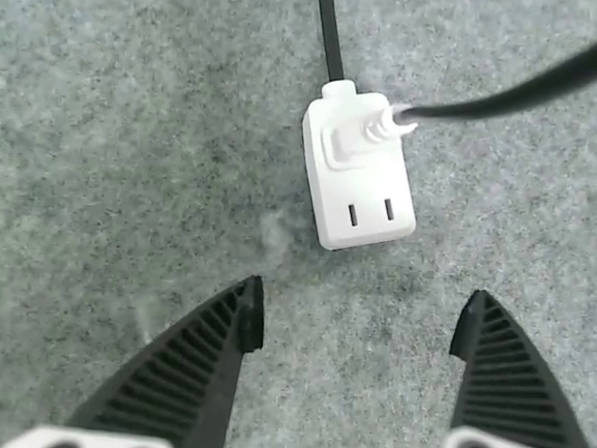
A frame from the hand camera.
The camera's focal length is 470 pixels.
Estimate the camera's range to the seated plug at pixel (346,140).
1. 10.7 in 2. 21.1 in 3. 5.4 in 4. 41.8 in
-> 3.
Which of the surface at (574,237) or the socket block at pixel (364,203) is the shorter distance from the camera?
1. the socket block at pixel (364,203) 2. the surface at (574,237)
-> 1.
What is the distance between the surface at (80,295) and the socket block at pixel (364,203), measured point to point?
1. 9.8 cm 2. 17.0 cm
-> 1.
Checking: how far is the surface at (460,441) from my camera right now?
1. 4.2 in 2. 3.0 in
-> 2.
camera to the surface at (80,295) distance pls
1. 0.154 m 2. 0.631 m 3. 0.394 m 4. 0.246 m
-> 1.
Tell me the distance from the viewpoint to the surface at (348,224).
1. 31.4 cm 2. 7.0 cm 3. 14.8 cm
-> 3.
